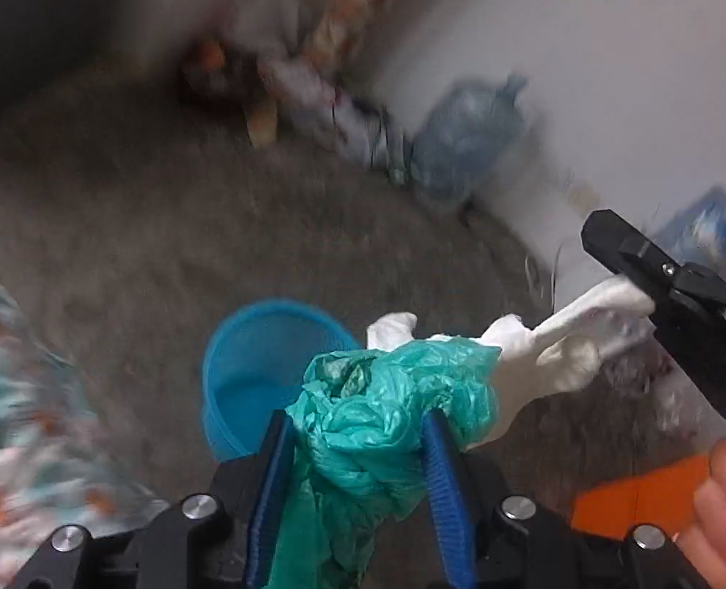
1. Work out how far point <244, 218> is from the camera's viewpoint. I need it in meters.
0.964m
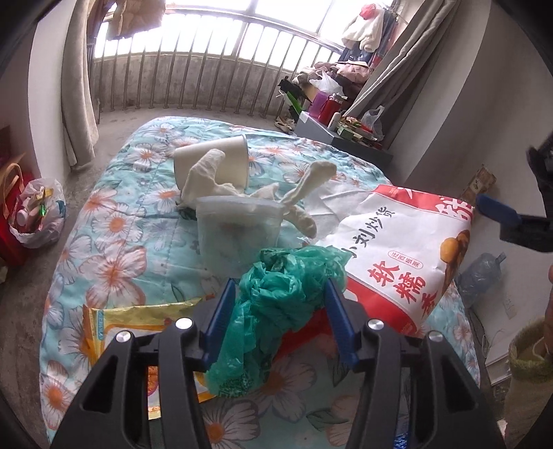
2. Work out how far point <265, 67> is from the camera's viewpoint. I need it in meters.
1.592m
